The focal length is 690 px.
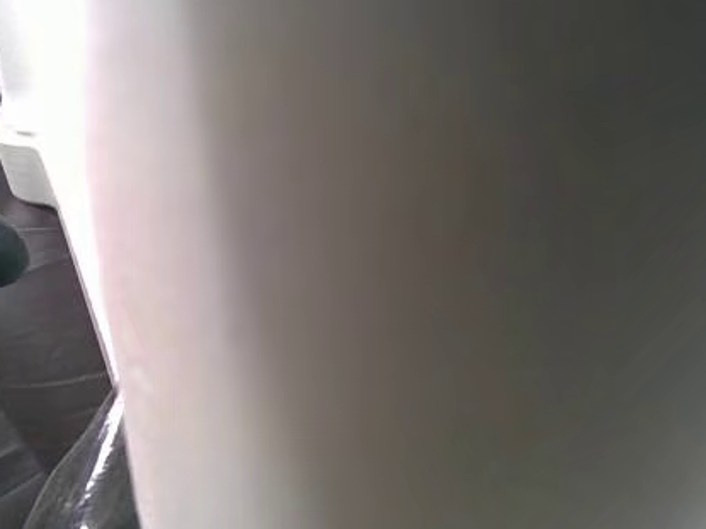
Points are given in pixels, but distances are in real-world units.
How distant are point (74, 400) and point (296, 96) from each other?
0.200 m

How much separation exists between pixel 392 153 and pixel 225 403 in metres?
0.022

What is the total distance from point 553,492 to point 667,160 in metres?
0.024

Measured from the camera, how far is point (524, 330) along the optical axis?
0.153 feet

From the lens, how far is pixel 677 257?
0.047m

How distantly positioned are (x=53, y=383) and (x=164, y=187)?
19.7 cm

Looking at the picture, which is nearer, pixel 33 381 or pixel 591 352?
pixel 591 352

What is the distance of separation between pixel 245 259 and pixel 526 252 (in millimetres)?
19

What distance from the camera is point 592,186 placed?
0.144 ft

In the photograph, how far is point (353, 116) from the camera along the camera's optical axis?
0.045 metres

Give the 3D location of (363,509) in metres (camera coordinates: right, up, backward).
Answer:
(0.001, -0.017, -0.049)

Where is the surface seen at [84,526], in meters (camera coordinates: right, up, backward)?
(-0.023, -0.023, -0.057)

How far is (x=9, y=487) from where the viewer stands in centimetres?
18.5

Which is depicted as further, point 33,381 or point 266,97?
point 33,381

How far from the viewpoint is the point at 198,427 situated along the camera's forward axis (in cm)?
5.2

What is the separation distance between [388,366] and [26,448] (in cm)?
18.7

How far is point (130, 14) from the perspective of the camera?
0.049 metres

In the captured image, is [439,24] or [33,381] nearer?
[439,24]

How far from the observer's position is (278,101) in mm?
46

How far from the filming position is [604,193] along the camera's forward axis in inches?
1.75

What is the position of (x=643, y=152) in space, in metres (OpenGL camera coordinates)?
(0.018, 0.007, -0.045)
